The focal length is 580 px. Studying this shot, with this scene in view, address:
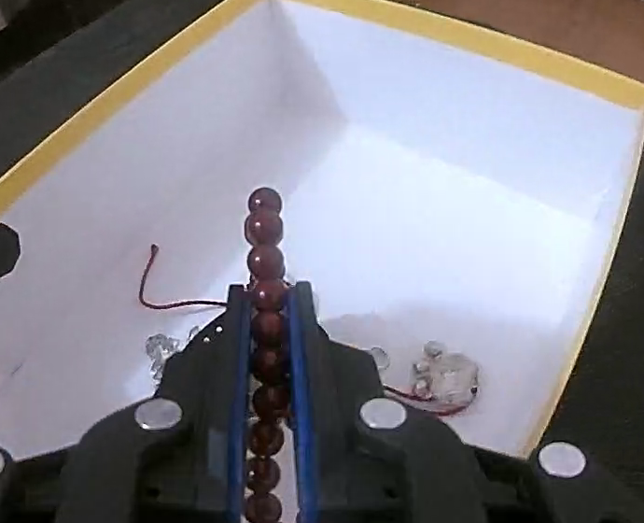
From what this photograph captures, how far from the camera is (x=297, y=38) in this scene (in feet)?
1.13

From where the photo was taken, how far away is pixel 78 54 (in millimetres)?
472

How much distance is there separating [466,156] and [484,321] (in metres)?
0.11

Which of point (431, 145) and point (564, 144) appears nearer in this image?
point (564, 144)

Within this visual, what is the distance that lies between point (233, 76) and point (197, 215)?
0.09m

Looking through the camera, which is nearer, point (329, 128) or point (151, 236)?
point (151, 236)

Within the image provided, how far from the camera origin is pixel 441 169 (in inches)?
14.06

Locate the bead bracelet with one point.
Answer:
(268, 300)

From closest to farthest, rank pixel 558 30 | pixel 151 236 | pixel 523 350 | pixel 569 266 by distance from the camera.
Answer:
pixel 523 350
pixel 569 266
pixel 151 236
pixel 558 30

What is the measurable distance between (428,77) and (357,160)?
0.255ft

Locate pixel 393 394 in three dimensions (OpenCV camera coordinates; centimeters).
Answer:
(3.6, 6.7, 27.9)

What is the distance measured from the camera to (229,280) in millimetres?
323

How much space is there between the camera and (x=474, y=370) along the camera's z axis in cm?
27.7

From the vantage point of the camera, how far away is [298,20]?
0.33 m

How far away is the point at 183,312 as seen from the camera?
313 mm

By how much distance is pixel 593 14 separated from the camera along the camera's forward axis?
4.017 ft

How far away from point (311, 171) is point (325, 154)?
0.056ft

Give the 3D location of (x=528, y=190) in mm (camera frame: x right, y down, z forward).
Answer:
(127, -40, 333)
